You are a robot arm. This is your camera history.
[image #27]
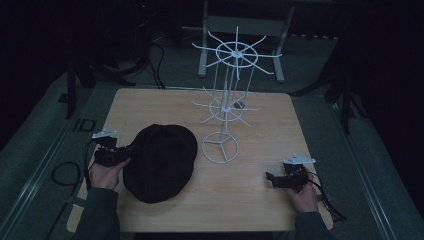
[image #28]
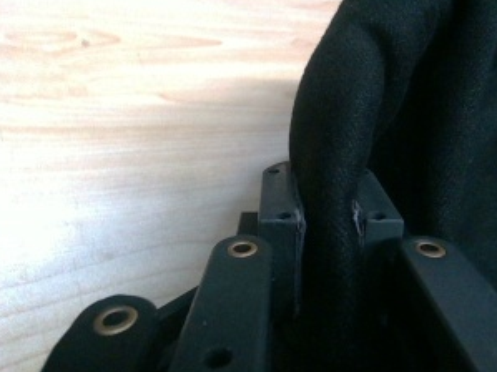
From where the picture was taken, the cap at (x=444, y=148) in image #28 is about 11 centimeters away.
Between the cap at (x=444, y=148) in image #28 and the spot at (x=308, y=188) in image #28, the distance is 5 centimeters.
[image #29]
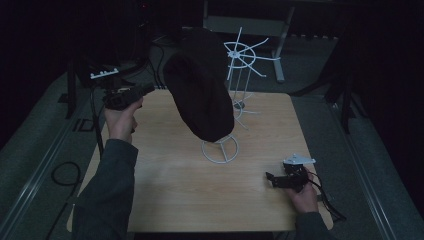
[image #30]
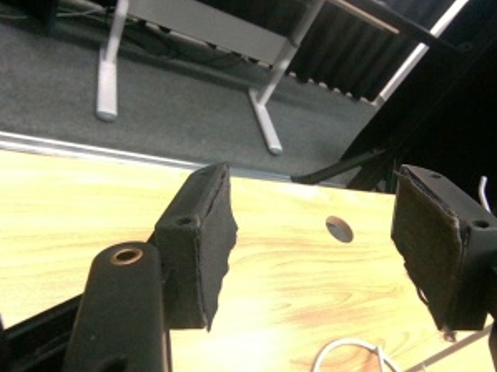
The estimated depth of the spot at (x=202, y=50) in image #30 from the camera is 206 centimeters.
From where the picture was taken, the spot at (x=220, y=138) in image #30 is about 159 centimeters away.
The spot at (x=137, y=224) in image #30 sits 38 centimeters from the camera.
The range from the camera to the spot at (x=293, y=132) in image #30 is 192 centimeters.
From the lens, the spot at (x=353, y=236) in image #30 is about 54 centimeters away.
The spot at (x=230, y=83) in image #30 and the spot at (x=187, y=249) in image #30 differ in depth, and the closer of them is the spot at (x=187, y=249) in image #30.
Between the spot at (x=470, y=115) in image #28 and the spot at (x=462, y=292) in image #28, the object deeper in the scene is the spot at (x=470, y=115) in image #28.
